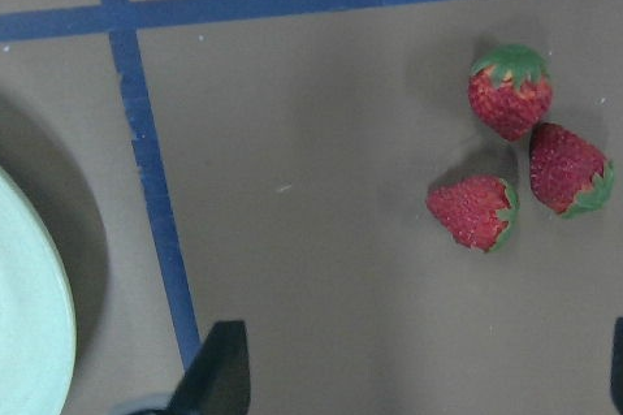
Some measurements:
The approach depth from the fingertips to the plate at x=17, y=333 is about 71 mm.
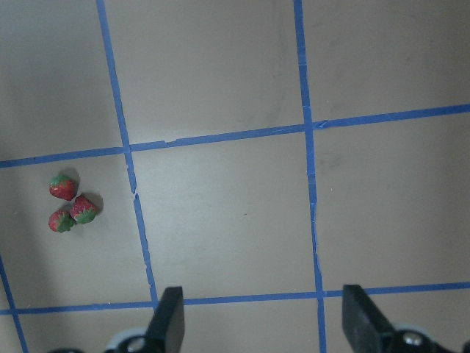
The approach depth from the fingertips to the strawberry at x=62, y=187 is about 298 mm.
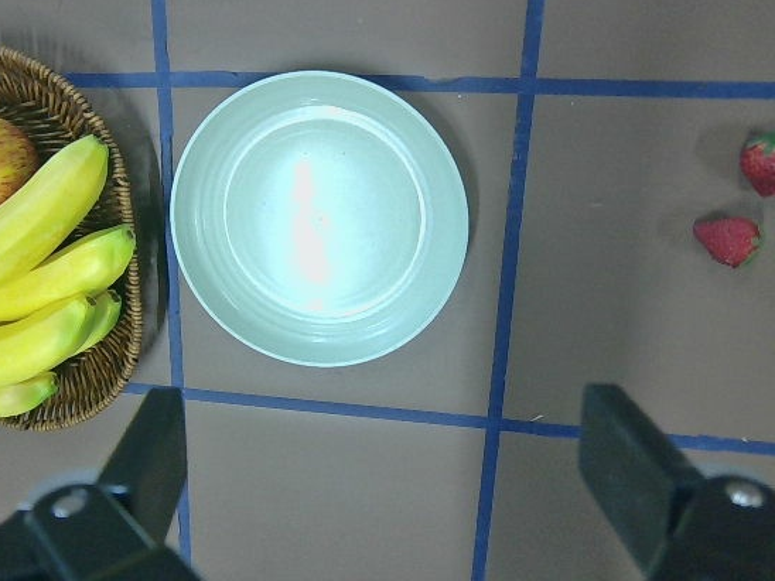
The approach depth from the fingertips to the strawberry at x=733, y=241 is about 239 mm.
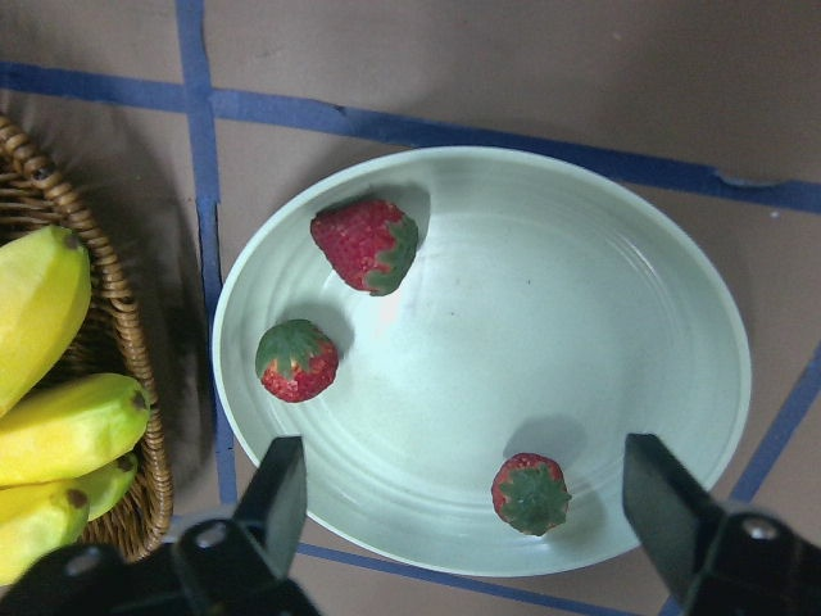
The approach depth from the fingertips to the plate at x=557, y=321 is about 69 mm.
